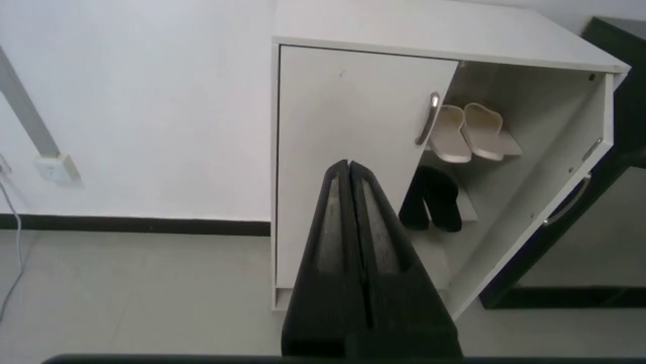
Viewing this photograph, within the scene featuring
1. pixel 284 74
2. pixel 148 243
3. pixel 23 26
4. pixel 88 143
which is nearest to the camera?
pixel 284 74

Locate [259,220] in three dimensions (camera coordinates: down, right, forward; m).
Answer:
(0.114, -0.193, 1.036)

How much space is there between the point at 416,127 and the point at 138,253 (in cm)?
89.6

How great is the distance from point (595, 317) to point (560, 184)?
773mm

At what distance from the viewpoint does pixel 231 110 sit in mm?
773

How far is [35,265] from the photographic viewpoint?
3.084ft

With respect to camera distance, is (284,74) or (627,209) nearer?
(284,74)

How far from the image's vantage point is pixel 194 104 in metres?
0.756

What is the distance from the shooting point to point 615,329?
1.002 meters

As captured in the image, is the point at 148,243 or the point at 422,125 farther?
the point at 148,243

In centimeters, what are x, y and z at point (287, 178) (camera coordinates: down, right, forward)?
(-1.0, -5.6, 54.0)

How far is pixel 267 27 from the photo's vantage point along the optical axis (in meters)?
0.649

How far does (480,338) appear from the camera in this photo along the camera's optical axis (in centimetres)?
93.4

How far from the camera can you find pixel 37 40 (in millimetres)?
652

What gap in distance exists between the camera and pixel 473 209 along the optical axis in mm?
813

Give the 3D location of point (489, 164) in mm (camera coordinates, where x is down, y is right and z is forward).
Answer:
(-46, 384, 756)

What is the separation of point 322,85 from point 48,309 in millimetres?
954

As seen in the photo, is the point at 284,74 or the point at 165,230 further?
the point at 165,230

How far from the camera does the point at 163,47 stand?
2.195 ft

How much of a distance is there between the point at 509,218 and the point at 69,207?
1164mm

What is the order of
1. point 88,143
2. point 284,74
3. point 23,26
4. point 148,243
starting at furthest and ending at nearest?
1. point 148,243
2. point 88,143
3. point 23,26
4. point 284,74

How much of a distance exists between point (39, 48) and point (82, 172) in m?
0.331

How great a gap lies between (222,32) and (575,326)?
1256 mm
